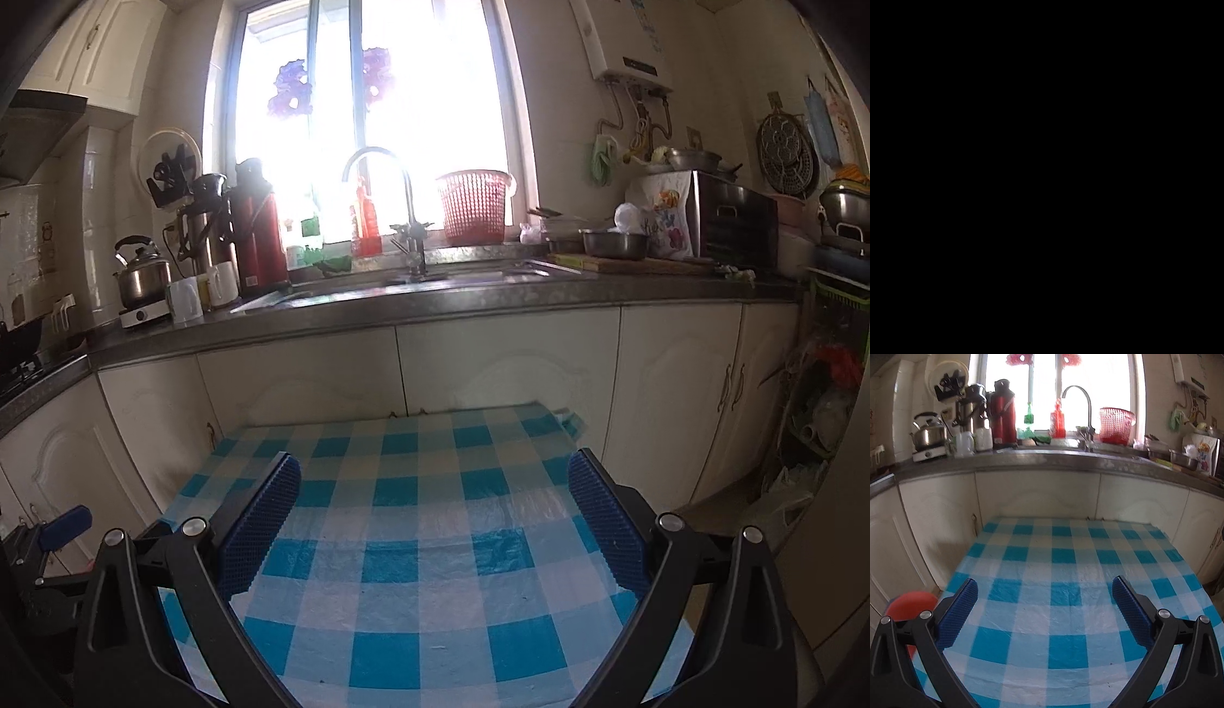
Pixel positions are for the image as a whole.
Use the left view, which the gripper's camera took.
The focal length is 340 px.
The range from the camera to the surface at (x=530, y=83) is 797 millimeters.
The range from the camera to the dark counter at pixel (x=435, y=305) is 507 millimeters.
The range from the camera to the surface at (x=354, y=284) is 908 millimeters.
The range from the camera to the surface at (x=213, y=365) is 540 millimeters.
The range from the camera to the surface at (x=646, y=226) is 816 millimeters.
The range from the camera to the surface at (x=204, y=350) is 529 millimeters.
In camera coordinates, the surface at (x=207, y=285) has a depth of 676 millimeters.
